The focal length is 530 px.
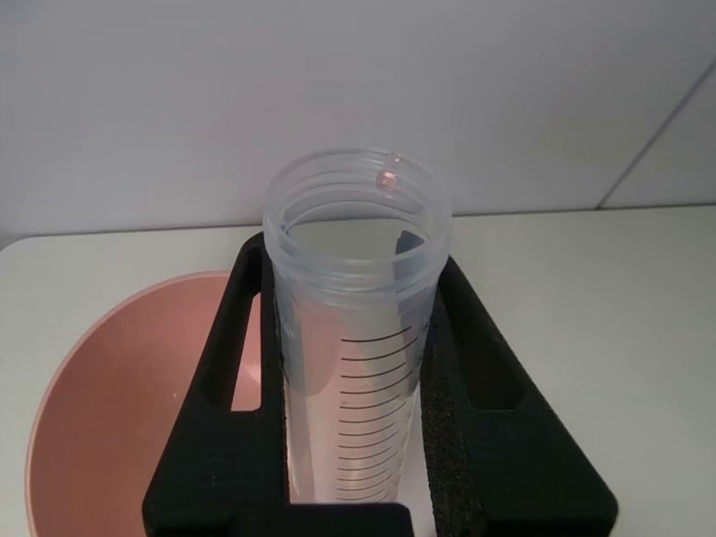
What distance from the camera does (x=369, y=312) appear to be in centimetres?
9.7

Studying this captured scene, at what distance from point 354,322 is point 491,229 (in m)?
0.253

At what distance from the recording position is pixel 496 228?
1.101 feet

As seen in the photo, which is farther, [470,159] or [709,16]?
[470,159]

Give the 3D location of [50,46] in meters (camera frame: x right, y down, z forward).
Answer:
(-0.119, -0.086, 0.192)

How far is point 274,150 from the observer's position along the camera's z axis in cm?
26.4

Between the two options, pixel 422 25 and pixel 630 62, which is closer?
pixel 422 25

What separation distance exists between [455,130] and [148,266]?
19.9cm

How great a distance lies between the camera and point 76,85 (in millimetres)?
211

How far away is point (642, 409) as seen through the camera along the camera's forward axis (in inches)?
11.60

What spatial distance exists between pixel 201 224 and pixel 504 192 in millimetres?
184

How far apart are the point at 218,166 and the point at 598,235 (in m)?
0.229

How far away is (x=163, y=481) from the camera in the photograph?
0.065 m

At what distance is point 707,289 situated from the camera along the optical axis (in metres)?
0.322

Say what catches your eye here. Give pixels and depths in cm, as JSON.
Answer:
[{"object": "pink bowl", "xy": [108, 434], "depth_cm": 24.3}]

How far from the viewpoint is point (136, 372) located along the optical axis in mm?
254

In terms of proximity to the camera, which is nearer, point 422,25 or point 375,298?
point 375,298

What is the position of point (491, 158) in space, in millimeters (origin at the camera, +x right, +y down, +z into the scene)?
(69, -57, 285)
